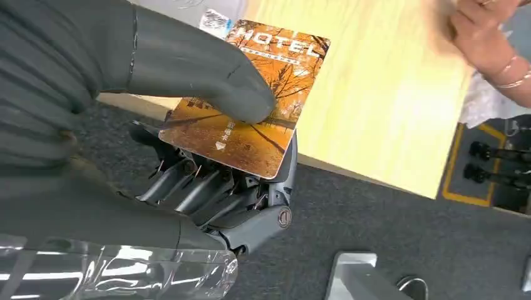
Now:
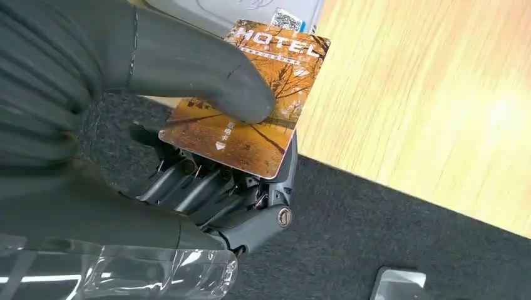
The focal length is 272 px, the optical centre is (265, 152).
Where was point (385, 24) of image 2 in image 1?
[301, 23]
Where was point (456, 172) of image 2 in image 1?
[370, 145]
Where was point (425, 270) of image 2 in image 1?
[376, 250]
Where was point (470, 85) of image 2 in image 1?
[376, 74]
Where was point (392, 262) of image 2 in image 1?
[346, 246]
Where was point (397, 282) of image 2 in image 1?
[352, 264]
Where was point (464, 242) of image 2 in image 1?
[407, 222]
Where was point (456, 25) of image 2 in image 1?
[360, 25]
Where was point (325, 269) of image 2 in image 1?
[285, 258]
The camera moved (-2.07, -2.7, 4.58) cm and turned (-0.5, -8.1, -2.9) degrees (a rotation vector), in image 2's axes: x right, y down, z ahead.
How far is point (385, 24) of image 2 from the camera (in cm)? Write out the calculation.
Match in image 1: (301, 23)
Lens distortion: small
With the camera's turn undone = (301, 23) rotated by (0.5, 8.1, 2.9) degrees = (348, 19)
Parallax in x = 348 - 385 = -37 px
Pixels from centre = 348 - 265 = 83 px
Depth = (focal length * move right - pixels from centre * move ahead) / parallax = (272 * (-2.07) - 83 * 4.58) / (-37) = (-563.04 - 380.14) / (-37) = -943.18 / (-37) = 25.5 cm
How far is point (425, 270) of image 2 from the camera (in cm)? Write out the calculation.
Match in image 1: (376, 250)
Lens distortion: small
With the camera's turn undone = (376, 250) rotated by (0.5, 8.1, 2.9) degrees = (418, 261)
Parallax in y = 261 - 270 = -9 px, too small to triangulate
Depth by eye ≈ 146.9 cm
